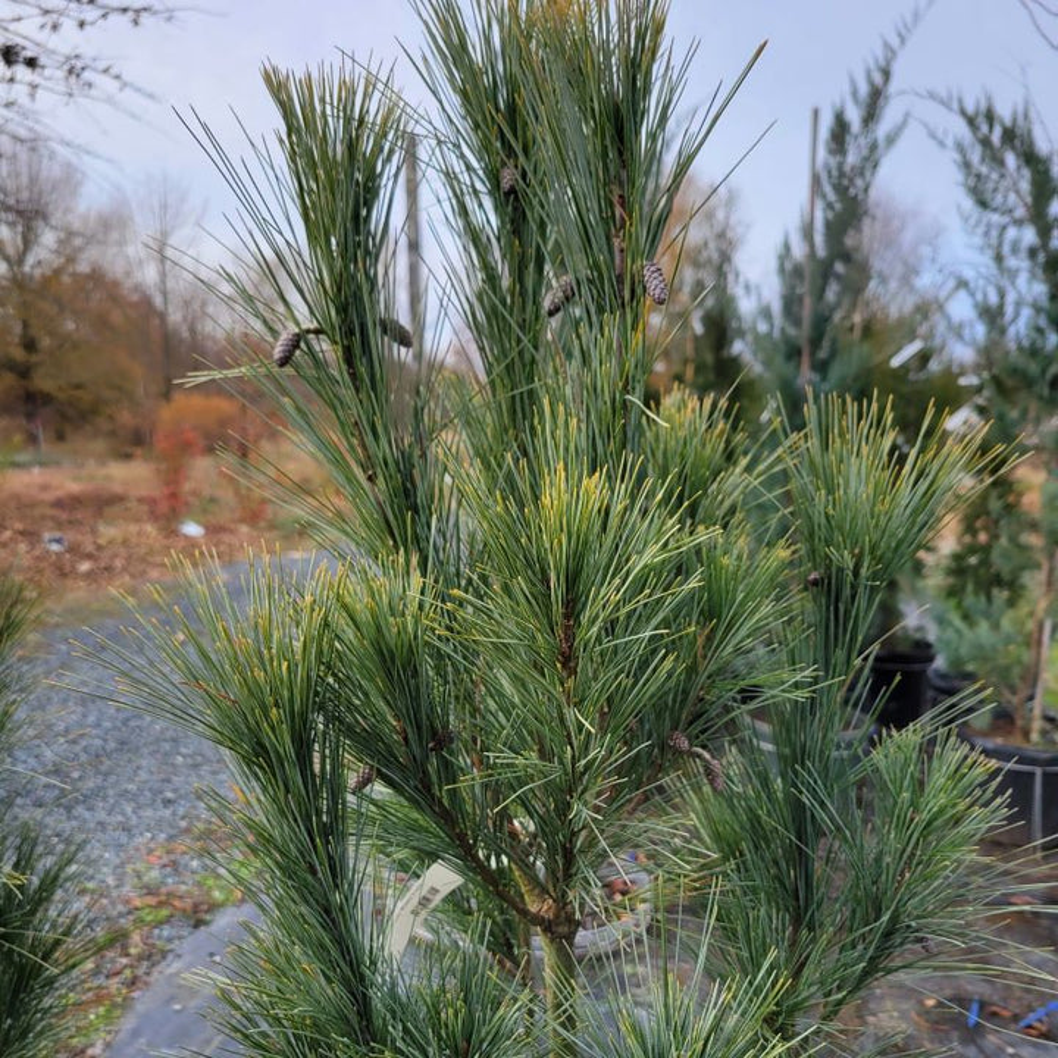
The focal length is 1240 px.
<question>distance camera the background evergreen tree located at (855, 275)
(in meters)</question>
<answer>approximately 4.82 m</answer>
